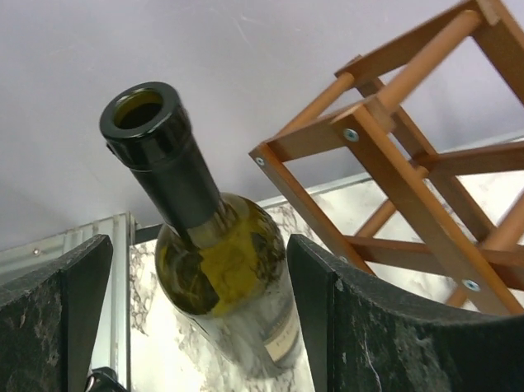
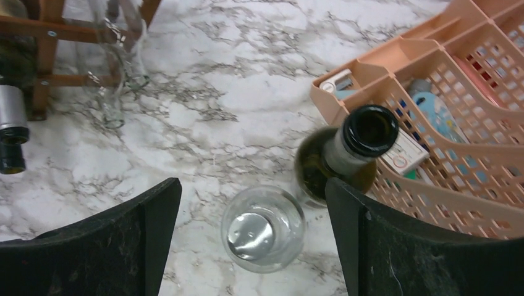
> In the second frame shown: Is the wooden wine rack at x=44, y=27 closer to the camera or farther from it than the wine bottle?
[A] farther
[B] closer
A
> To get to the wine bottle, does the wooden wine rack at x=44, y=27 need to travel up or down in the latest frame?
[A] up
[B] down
B
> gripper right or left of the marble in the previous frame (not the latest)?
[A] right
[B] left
A
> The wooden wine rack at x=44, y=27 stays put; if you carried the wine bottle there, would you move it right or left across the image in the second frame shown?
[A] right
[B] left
B
